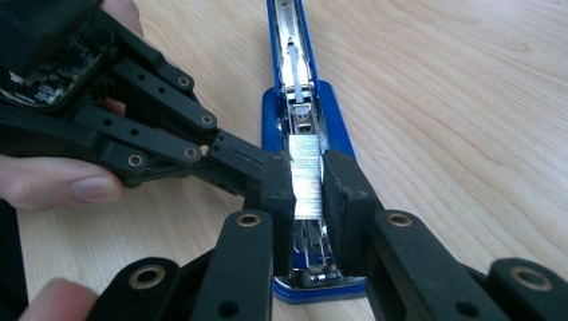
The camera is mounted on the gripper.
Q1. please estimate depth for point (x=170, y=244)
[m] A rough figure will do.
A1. Approximately 0.16m.

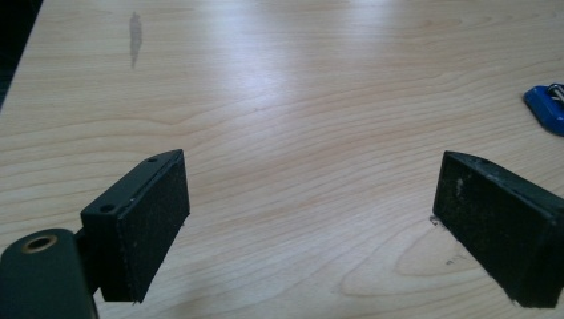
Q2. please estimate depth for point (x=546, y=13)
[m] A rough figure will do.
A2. Approximately 0.37m.

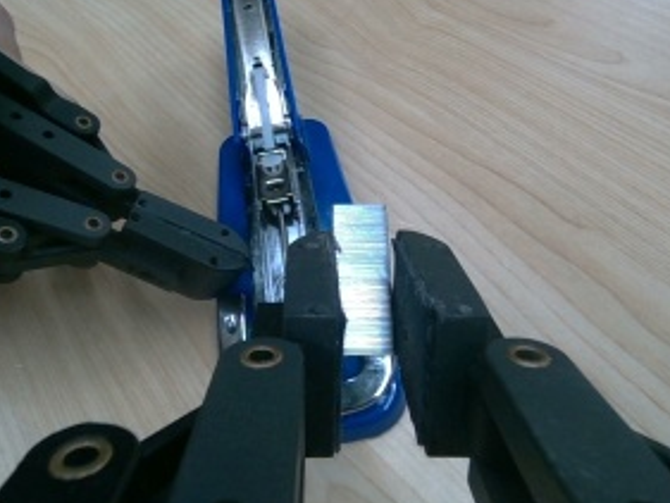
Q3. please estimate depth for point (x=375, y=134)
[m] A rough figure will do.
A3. Approximately 0.23m.

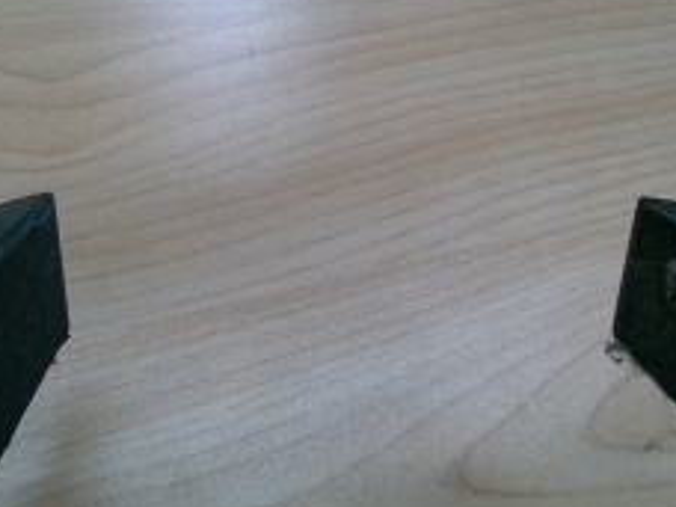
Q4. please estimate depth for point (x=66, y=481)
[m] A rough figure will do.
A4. Approximately 0.10m.

